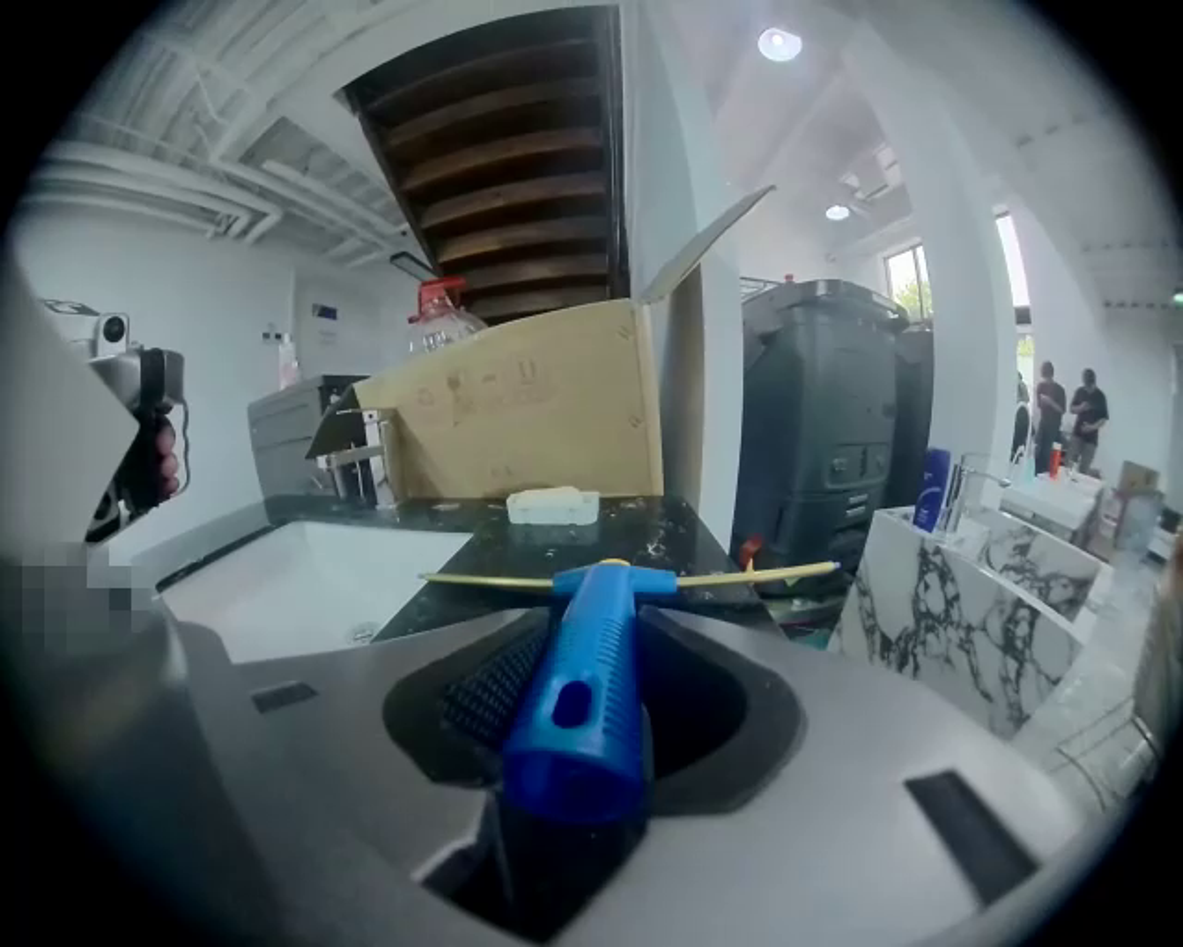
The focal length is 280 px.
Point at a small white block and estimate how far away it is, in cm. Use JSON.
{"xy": [553, 505], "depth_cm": 35.6}
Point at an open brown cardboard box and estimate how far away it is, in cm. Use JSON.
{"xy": [518, 424], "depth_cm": 41.3}
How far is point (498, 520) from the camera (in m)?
0.378
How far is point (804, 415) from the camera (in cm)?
64.9
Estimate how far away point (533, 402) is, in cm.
39.7
